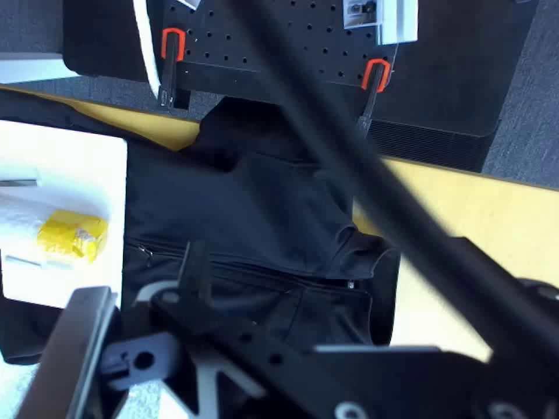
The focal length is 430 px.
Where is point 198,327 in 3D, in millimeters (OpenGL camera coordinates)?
(-19, -28, -100)

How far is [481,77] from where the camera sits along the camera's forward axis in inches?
21.91

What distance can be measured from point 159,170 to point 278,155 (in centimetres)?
17.2

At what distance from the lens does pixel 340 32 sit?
535mm

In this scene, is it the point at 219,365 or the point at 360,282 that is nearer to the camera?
the point at 219,365

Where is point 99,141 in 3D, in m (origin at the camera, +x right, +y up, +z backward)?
(-0.257, 0.097, -0.596)

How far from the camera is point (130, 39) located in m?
0.557

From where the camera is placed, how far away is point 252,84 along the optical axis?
56.2cm

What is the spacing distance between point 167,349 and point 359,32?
51.3 centimetres

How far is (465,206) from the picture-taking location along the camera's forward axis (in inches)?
24.40

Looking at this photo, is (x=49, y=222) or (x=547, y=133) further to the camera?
(x=547, y=133)

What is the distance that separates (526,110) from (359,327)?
1.002 m

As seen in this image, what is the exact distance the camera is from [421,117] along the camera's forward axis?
0.589m

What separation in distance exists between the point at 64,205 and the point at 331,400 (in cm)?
64.8

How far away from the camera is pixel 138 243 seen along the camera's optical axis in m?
0.650

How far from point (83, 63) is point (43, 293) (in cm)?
37.5

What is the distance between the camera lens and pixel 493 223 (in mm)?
626

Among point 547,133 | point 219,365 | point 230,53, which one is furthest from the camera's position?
point 547,133

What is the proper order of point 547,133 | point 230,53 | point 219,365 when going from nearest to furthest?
point 219,365, point 230,53, point 547,133

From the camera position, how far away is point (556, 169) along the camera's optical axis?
4.478 ft

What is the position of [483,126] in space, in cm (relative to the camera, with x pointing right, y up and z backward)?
(26.9, 11.1, -58.5)

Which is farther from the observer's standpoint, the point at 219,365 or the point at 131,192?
the point at 131,192

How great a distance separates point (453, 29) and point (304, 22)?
0.601ft
